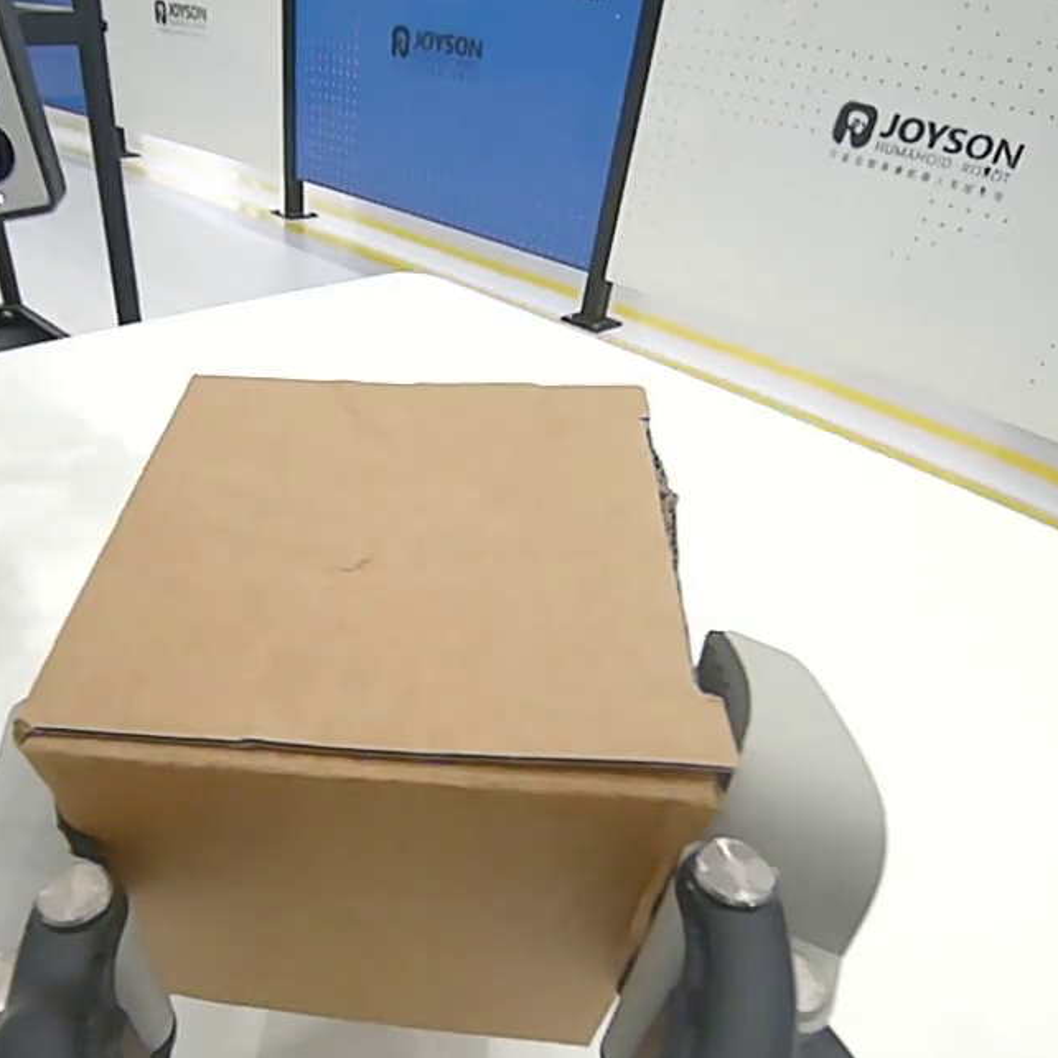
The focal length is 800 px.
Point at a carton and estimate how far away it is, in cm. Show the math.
Pixel: (378, 696)
Edge pixels: (26, 701), (729, 718)
Span in pixels = sqrt((729 - 26)**2 + (718 - 701)**2) = 703 px
Actual span ~ 8.0 cm
Depth = focal length * actual span / span in pixels = 800 * 8.0 / 703 = 9.1 cm
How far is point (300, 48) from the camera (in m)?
2.390
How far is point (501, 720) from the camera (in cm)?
8.8
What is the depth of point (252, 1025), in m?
0.184
